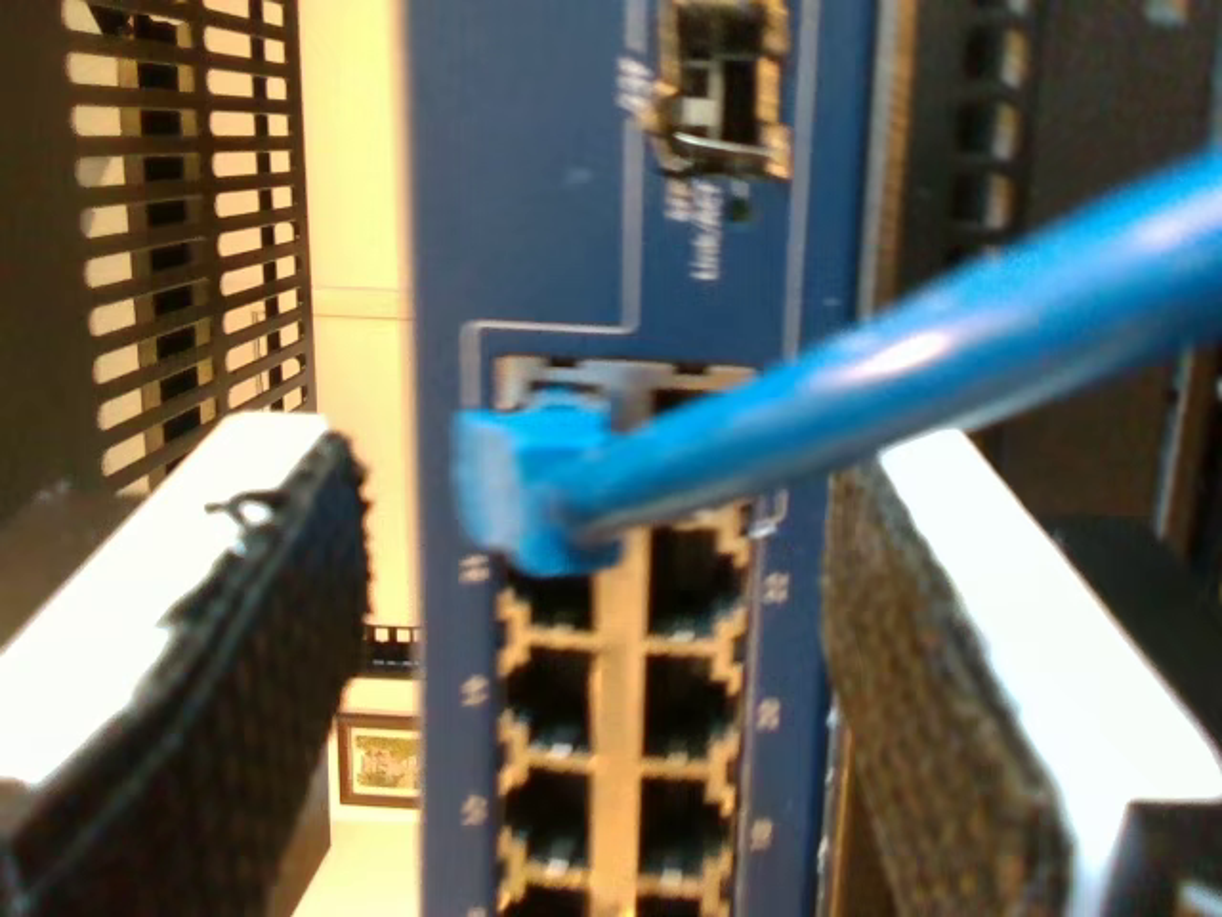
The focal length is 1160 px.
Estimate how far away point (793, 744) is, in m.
0.123
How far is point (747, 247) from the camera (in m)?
0.109
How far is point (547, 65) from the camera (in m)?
0.106
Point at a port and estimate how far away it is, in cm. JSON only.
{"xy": [711, 119], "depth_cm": 10.6}
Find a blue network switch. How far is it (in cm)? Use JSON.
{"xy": [613, 262], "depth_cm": 11.1}
